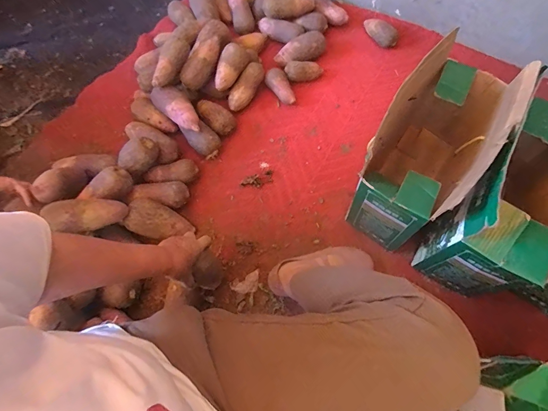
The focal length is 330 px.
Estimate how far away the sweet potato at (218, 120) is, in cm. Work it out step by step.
Opposite edges: (198, 100), (232, 132)
True span ≈ 13.2 cm
Span in pixels = √((232 - 198)² + (132 - 100)²) = 47 px
Depth = focal length · true span / span in pixels = 330 · 13.2 / 47 = 92.7 cm
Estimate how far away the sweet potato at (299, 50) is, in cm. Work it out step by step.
Opposite edges: (274, 57), (325, 48)
True span ≈ 16.5 cm
Span in pixels = √((325 - 274)² + (57 - 48)²) = 52 px
Depth = focal length · true span / span in pixels = 330 · 16.5 / 52 = 104.7 cm
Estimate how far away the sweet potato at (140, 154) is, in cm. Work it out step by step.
Opposite edges: (150, 139), (127, 172)
True span ≈ 10.1 cm
Span in pixels = √((150 - 127)² + (172 - 139)²) = 40 px
Depth = focal length · true span / span in pixels = 330 · 10.1 / 40 = 83.3 cm
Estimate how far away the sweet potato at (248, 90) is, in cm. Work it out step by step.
Opposite edges: (262, 64), (230, 110)
True span ≈ 16.4 cm
Span in pixels = √((262 - 230)² + (110 - 64)²) = 56 px
Depth = focal length · true span / span in pixels = 330 · 16.4 / 56 = 96.6 cm
